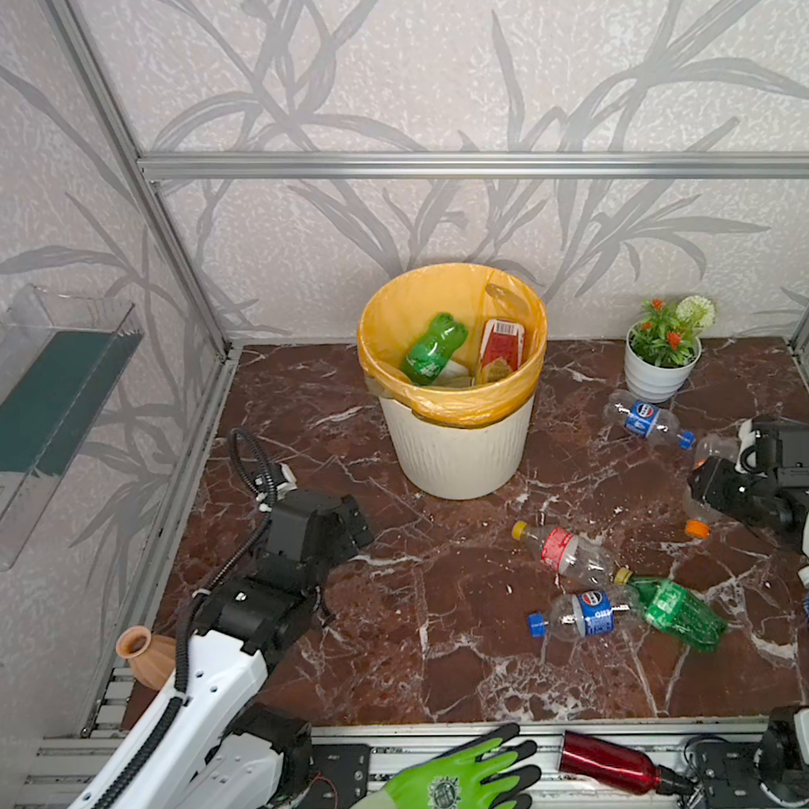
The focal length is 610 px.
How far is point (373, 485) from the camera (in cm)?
102.6
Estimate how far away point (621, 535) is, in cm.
96.7
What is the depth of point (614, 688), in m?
0.821
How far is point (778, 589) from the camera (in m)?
0.912
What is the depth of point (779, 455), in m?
0.711
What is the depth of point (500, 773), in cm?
75.3
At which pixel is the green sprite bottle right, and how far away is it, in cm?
(678, 610), 86.7 cm
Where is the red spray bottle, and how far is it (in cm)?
(587, 758), 72.6 cm
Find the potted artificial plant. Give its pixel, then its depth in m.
(663, 349), 1.036 m
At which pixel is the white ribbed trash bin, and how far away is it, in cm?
(441, 461), 90.4 cm
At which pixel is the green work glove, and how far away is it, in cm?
(470, 787), 73.1 cm
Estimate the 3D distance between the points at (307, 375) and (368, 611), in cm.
49.7
